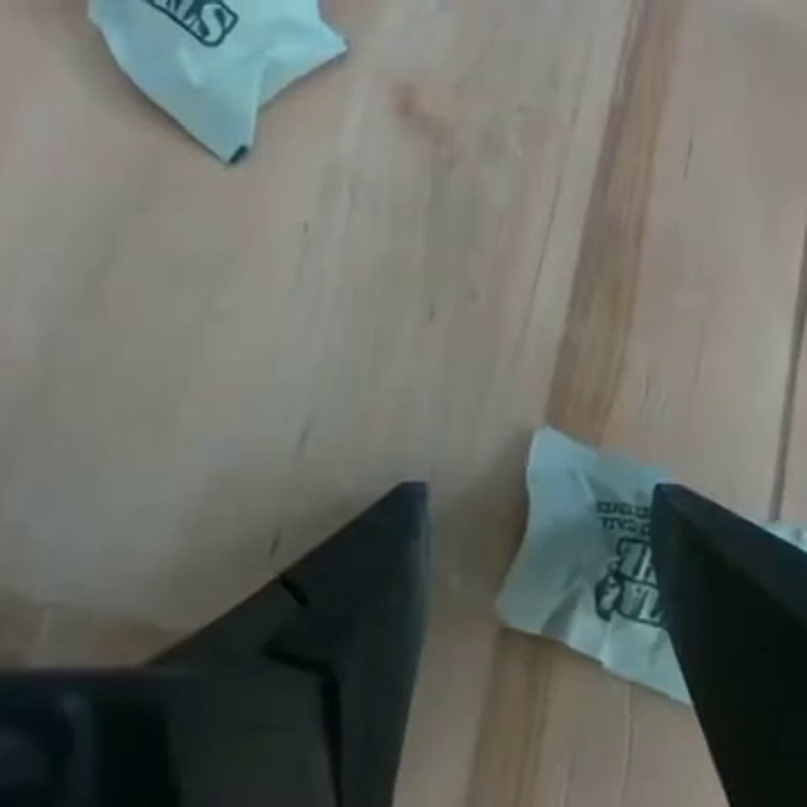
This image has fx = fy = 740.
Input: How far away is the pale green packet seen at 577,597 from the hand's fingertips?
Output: Approximately 13mm.
